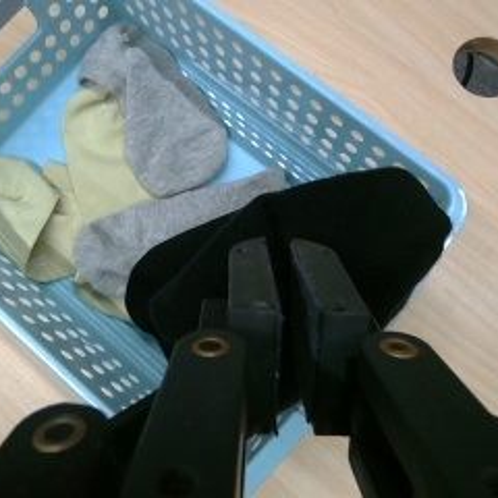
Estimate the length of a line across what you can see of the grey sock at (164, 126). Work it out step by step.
True size ≈ 13.5 cm
Edge pixels: (108, 27), (198, 184)
Size in the image = √((198 - 108)² + (184 - 27)²) = 181 px
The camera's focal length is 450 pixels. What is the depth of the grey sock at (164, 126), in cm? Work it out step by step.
Depth = focal length · true size / size in the image = 450 · 13.5 / 181 = 33.6 cm
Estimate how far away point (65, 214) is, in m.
0.320
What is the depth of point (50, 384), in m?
0.311
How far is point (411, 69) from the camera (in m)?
0.340
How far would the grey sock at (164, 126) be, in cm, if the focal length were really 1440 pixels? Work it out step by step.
Depth = focal length · true size / size in the image = 1440 · 13.5 / 181 = 107.4 cm
